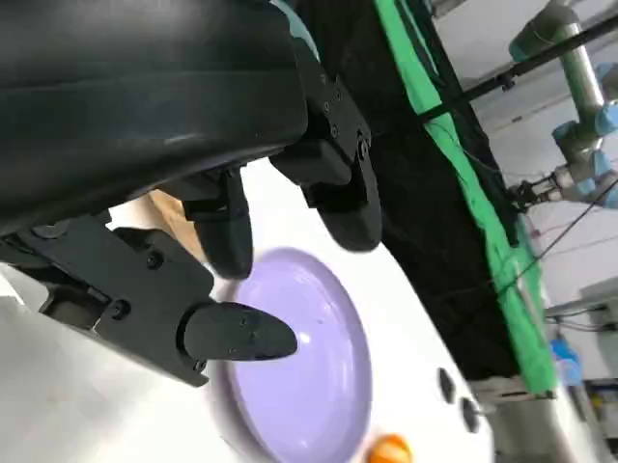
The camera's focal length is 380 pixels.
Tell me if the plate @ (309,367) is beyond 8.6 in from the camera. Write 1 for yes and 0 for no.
1
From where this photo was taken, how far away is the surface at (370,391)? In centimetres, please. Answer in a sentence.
Relative to the camera, the surface at (370,391) sits at a depth of 39.0 cm.
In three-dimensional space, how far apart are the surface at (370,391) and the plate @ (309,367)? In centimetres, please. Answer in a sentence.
Between the surface at (370,391) and the plate @ (309,367), the distance is 7.7 cm.
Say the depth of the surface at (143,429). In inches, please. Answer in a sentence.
The surface at (143,429) is at a depth of 8.9 in.
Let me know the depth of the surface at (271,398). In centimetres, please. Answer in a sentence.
The estimated depth of the surface at (271,398) from the camera is 30.9 cm.
